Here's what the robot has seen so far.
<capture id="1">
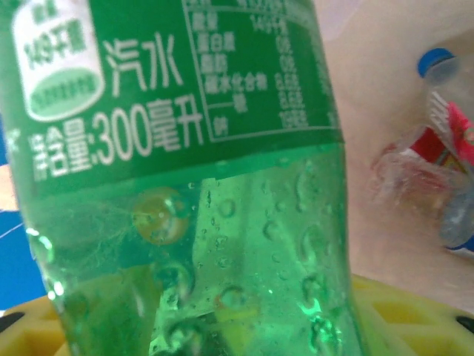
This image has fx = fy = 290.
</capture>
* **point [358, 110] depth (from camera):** 0.30 meters
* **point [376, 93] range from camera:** 0.30 meters
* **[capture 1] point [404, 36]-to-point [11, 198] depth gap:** 0.34 meters
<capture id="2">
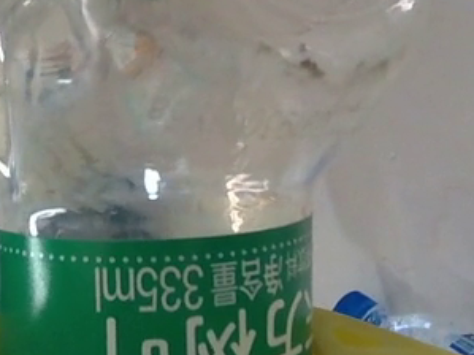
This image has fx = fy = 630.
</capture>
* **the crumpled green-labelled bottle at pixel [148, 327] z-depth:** 0.07 meters
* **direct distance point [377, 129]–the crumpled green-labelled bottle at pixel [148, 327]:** 0.38 meters
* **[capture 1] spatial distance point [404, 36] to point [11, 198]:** 0.74 meters
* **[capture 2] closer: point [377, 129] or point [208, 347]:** Point [208, 347]
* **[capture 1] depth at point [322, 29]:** 0.26 meters
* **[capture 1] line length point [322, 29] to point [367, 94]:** 0.09 meters
